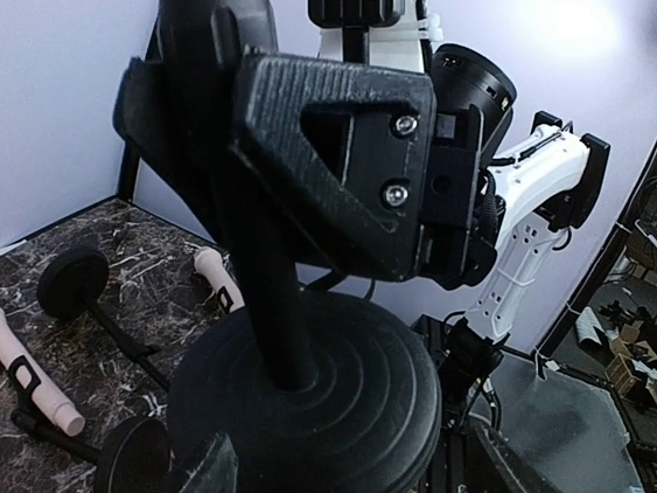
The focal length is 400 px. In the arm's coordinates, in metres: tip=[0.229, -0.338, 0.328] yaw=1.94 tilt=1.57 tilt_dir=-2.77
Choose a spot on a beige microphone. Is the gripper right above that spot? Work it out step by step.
Beige microphone: pixel (56, 408)
Where the gripper would land: (329, 485)
Error right in the picture ≈ -0.199 m
Error up in the picture ≈ 0.138 m
Picture right, in the arm's axes = (cos(yaw), sin(yaw)) = (cos(1.94), sin(1.94)) = (-0.361, 0.933)
Picture up, in the arm's axes = (-sin(yaw), cos(yaw)) = (-0.933, -0.361)
Move = error right × picture right + error up × picture up = -0.199 × (-0.361, 0.933) + 0.138 × (-0.933, -0.361) = (-0.057, -0.235) m
Goal = tip + move = (0.229, -0.338) + (-0.057, -0.235) = (0.172, -0.573) m
Distance to move = √((-0.057)² + (-0.235)²) = 0.242 m
Lined up (within 0.02 m)? 0.242 ≥ 0.02, so no
